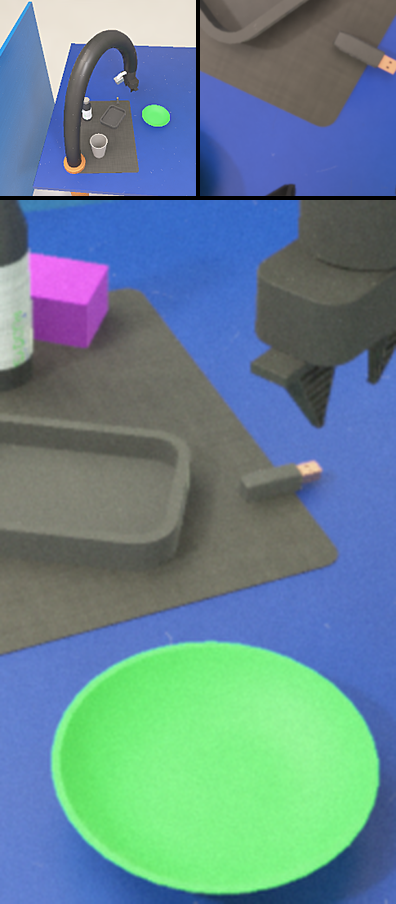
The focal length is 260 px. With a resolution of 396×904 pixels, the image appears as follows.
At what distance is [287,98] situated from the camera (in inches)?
7.24

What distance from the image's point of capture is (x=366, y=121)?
186mm

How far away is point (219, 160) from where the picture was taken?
202mm

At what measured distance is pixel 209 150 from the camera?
200 mm

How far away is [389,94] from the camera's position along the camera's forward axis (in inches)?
7.06

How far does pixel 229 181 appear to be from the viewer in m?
0.21

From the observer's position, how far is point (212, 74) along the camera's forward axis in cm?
18.3

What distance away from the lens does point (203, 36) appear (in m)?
0.18
